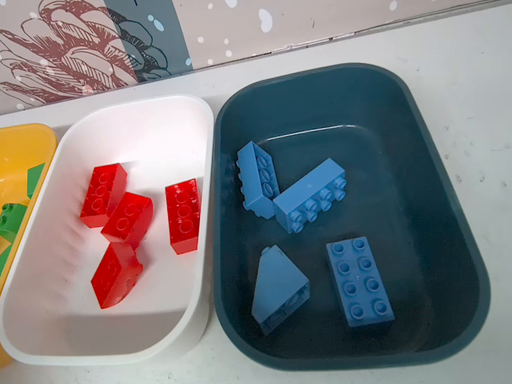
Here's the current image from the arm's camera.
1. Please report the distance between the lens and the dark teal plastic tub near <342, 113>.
The depth is 34.7 centimeters.
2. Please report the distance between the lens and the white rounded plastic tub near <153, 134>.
The depth is 38.6 centimeters.
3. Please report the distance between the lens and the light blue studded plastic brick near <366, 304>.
The depth is 24.9 centimeters.
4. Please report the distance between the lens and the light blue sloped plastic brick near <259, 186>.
The depth is 30.3 centimeters.
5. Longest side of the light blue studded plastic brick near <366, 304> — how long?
Around 6.2 centimeters long.
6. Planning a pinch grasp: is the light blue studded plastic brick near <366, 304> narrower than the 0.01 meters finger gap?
no
